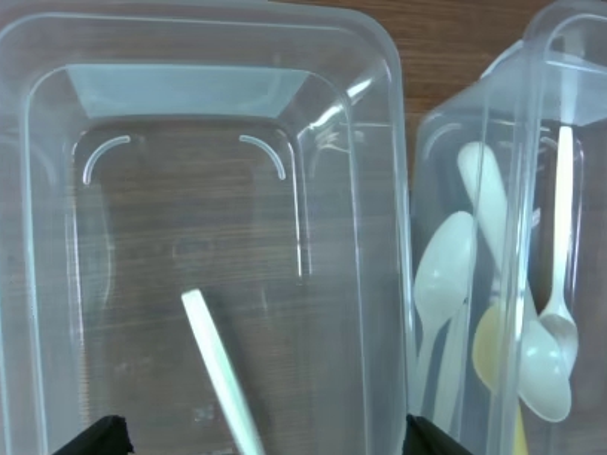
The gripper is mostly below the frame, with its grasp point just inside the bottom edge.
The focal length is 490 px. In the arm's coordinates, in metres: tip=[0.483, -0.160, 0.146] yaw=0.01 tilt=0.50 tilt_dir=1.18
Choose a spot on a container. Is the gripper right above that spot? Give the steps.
Container: pixel (186, 124)
Going straight down, the gripper lands at: (203, 333)
Offset right in the picture: about -0.010 m
Offset up in the picture: about 0.105 m
Picture right, in the arm's axes = (cos(yaw), sin(yaw)) = (cos(0.01), sin(0.01)) = (1.000, 0.010)
Picture up, in the arm's axes = (-sin(yaw), cos(yaw)) = (-0.010, 1.000)
Move = offset right * picture right + offset up * picture up = -0.010 * (1.000, 0.010) + 0.105 * (-0.010, 1.000) = (-0.011, 0.105) m
Goal = tip + move = (0.483, -0.160) + (-0.011, 0.105) = (0.472, -0.055) m
Length of the move = sqrt((-0.011)^2 + 0.105^2) = 0.106 m
Lined up (within 0.02 m)? 0.106 >= 0.02, so no
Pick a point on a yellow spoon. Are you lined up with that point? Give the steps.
Yellow spoon: pixel (487, 329)
Going straight down, the gripper lands at: (203, 333)
Offset right in the picture: about 0.154 m
Offset up in the picture: about 0.001 m
Picture right, in the arm's axes = (cos(yaw), sin(yaw)) = (cos(0.01), sin(0.01)) = (1.000, 0.010)
Picture up, in the arm's axes = (-sin(yaw), cos(yaw)) = (-0.010, 1.000)
Move = offset right * picture right + offset up * picture up = 0.154 * (1.000, 0.010) + 0.001 * (-0.010, 1.000) = (0.154, 0.003) m
Goal = tip + move = (0.483, -0.160) + (0.154, 0.003) = (0.637, -0.157) m
Length of the move = sqrt(0.154^2 + 0.003^2) = 0.154 m
Lined up (within 0.02 m)? 0.154 >= 0.02, so no
